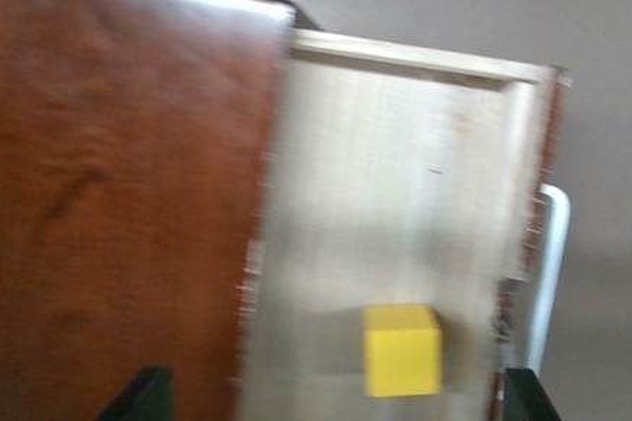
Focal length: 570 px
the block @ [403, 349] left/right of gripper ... right
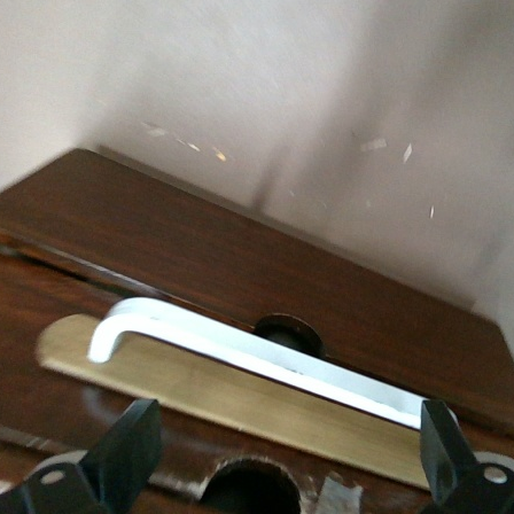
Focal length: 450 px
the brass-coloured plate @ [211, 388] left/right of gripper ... left
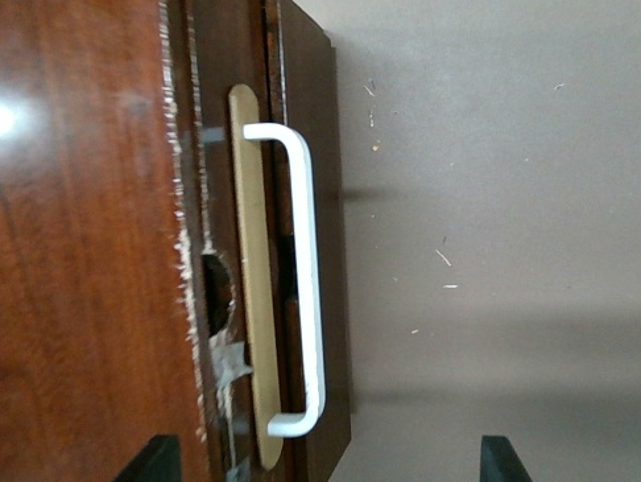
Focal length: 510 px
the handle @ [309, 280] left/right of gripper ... left
